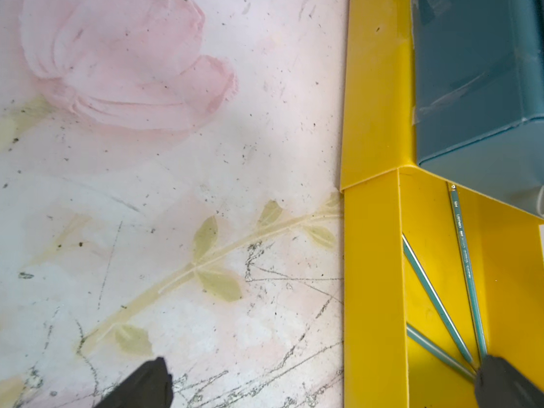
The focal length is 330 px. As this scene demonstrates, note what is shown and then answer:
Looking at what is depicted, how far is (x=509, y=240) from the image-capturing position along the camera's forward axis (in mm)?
286

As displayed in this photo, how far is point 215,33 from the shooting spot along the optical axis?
0.771 ft

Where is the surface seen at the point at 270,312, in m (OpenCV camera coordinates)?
(0.001, 0.064, 0.215)

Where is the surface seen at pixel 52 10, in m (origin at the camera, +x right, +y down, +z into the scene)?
(-0.115, -0.097, 0.194)

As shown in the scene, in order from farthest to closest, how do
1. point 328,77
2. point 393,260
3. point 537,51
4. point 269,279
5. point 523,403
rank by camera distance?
point 328,77 → point 269,279 → point 393,260 → point 537,51 → point 523,403

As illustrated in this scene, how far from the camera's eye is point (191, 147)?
0.213 metres

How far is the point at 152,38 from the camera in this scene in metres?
0.215

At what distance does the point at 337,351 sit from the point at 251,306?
0.236 feet

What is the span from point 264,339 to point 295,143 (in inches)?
5.06

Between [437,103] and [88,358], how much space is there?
219 mm

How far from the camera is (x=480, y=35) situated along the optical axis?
159 millimetres

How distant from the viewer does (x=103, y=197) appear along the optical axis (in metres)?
0.188

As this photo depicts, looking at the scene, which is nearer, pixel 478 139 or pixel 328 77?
pixel 478 139

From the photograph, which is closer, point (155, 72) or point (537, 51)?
point (537, 51)

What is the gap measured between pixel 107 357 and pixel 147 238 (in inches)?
2.20

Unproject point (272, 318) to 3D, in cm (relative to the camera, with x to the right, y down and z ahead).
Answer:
(0.2, 6.8, 21.4)

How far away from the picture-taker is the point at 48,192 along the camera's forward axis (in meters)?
0.179

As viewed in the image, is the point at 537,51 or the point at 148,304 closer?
the point at 537,51

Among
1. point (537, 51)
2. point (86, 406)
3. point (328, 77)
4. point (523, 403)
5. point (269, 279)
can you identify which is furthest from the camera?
point (328, 77)

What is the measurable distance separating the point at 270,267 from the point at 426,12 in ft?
0.620

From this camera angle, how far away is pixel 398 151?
19.5 centimetres

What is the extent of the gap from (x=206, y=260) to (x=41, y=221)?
7.9 cm

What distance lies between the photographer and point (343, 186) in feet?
0.804
